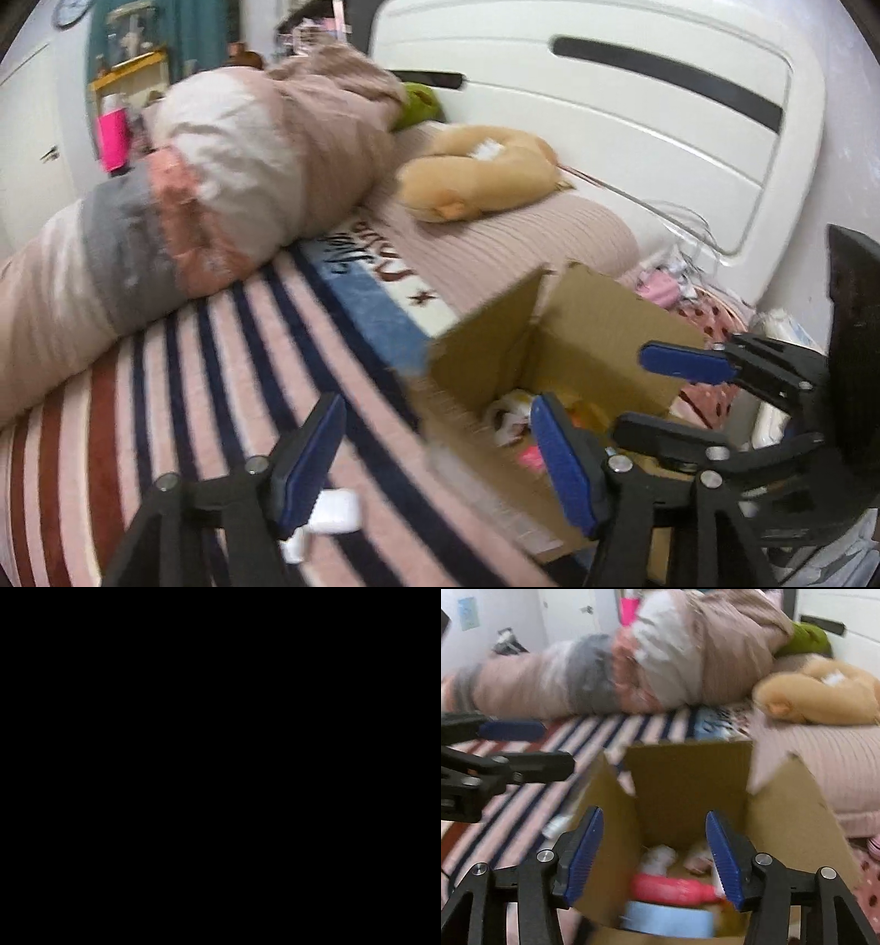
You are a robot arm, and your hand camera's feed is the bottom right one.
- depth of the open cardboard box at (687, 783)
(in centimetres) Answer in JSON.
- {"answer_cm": 24.2}
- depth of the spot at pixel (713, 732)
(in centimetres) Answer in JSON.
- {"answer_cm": 56.8}
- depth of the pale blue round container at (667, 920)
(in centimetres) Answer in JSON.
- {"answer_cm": 16.7}
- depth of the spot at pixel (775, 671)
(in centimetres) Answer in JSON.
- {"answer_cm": 58.0}
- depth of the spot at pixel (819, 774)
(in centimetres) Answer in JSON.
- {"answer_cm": 27.7}
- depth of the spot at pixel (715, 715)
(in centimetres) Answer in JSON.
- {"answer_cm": 64.1}
